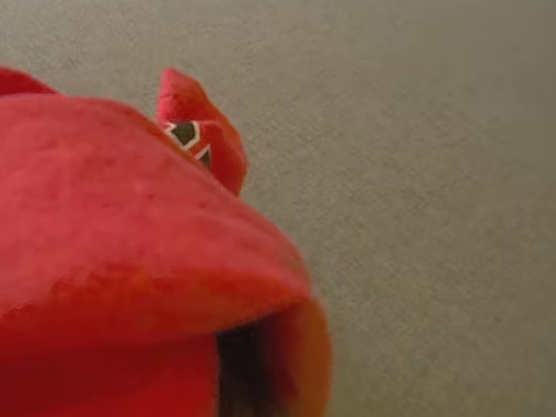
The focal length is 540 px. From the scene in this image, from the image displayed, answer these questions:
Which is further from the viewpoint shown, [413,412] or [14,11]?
[14,11]

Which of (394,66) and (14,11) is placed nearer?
(14,11)

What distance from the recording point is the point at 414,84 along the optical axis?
300 mm

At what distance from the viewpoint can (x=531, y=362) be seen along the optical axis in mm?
203

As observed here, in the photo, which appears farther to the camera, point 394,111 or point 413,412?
point 394,111

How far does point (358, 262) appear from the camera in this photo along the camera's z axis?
0.670 feet

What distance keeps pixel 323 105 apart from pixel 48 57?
0.129 m

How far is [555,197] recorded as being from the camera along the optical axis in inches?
10.68

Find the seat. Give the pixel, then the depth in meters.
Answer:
(509, 187), 0.266 meters

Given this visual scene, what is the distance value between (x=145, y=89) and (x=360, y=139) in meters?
0.099

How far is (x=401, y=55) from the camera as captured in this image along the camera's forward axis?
319 millimetres

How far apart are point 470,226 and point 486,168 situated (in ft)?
0.144

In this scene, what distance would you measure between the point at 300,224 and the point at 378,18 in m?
0.191

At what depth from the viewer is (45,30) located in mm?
239

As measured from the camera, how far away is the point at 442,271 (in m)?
0.216

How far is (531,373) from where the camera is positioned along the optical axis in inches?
7.86

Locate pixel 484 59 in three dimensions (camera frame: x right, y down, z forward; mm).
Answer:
(121, -89, 346)

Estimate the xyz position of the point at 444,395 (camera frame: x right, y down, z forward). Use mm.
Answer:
(49, 56, 182)
